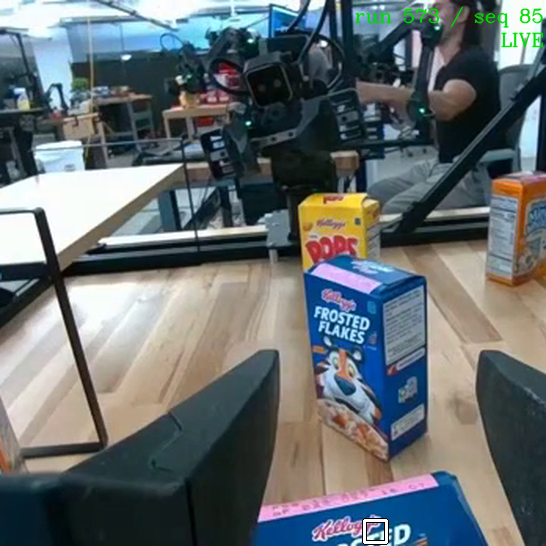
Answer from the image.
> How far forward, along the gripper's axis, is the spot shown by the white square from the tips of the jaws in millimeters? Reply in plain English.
9 mm more.
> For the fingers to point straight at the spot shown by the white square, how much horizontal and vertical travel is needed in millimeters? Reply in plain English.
0 mm left and 53 mm down.
